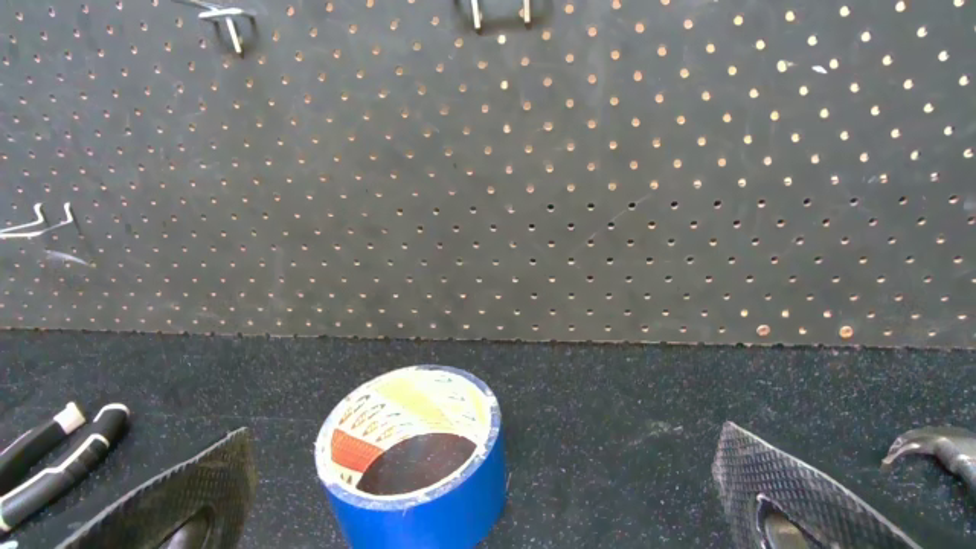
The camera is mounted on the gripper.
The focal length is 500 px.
If a tool sweeps the blue tape roll leftward in the camera image, does the blue tape roll get closer to the black grip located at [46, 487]? -> Yes.
With respect to the black grip, does a leftward slide of the gripper in the camera image move it away from it or toward it? -> Toward it.
